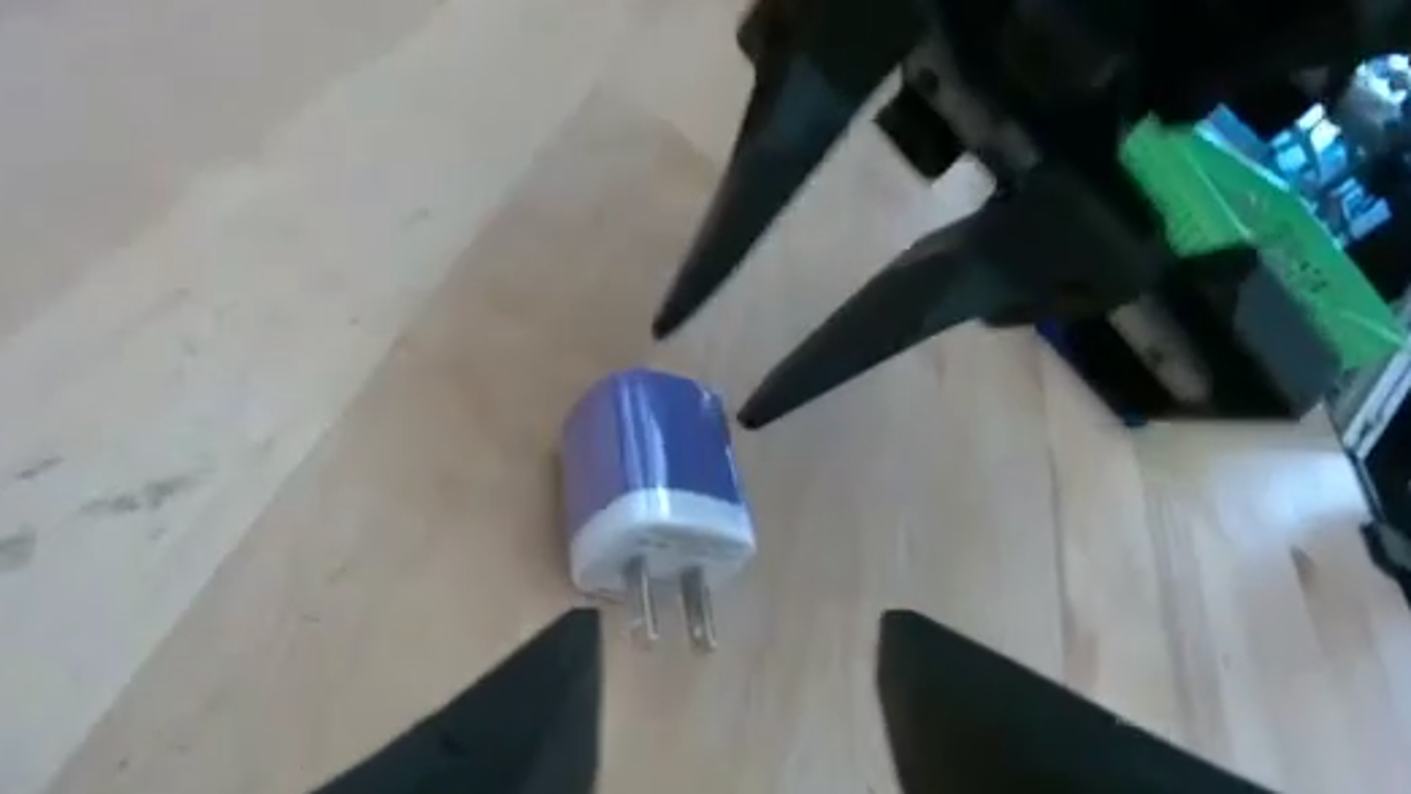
**Question:** The adapter less wide than 20 millimeters? Return a boolean.
**Answer:** false

**Question:** What length does the adapter have? Roughly is fine.
**Answer:** 51 millimeters

**Question:** Depth reading at the adapter? Roughly is fine.
**Answer:** 152 millimeters

